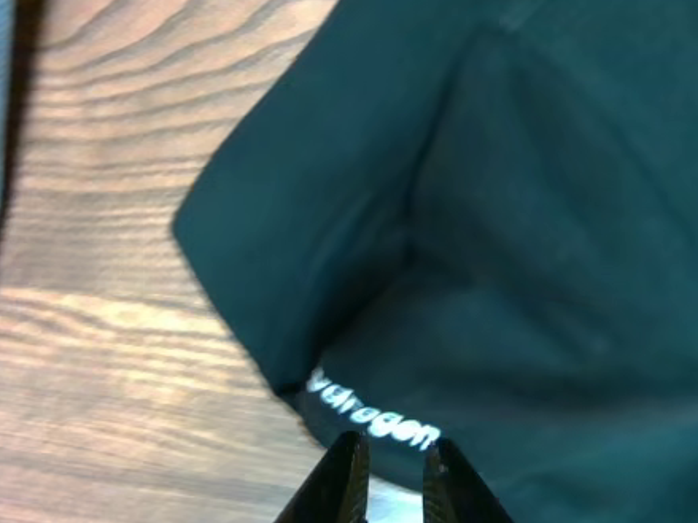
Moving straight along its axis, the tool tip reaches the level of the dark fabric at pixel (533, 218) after 11.1 cm.
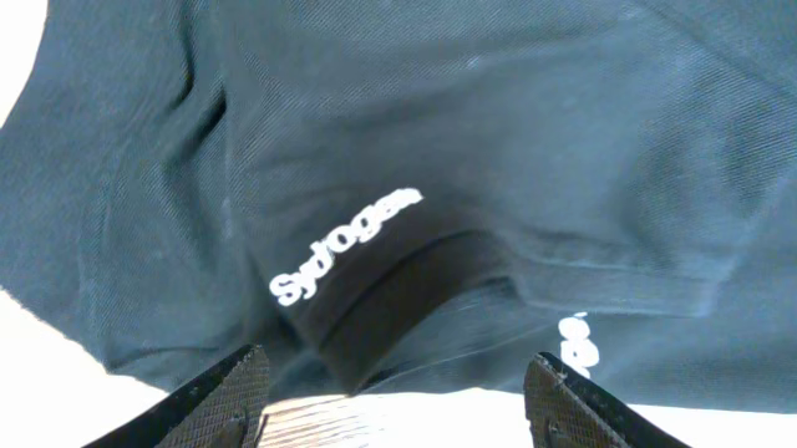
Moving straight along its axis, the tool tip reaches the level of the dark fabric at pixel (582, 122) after 7.0 cm.
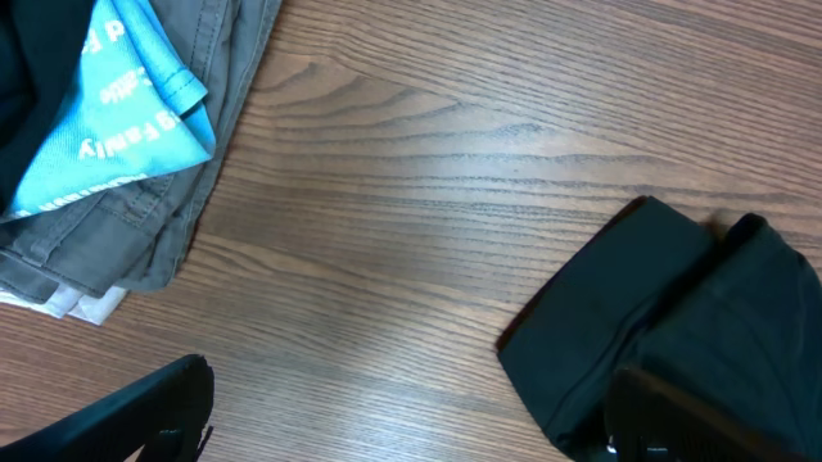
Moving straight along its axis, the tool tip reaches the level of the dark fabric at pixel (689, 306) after 14.7 cm.
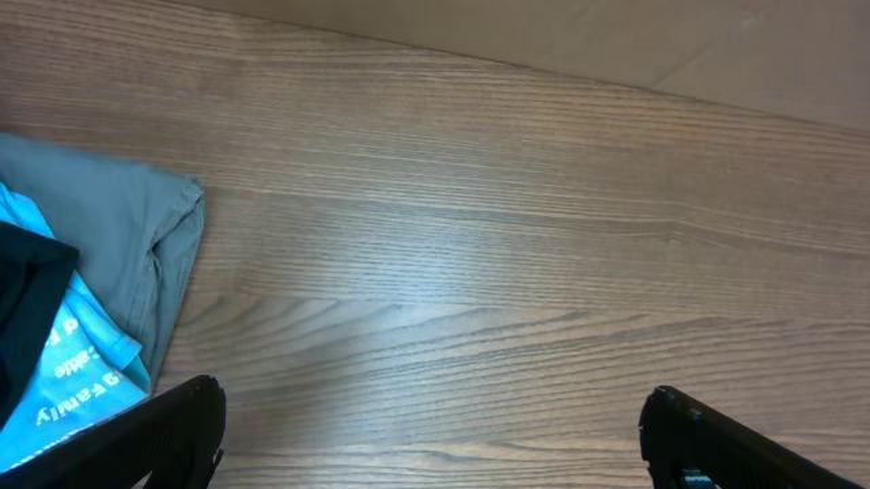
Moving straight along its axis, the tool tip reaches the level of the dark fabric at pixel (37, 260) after 13.7 cm.
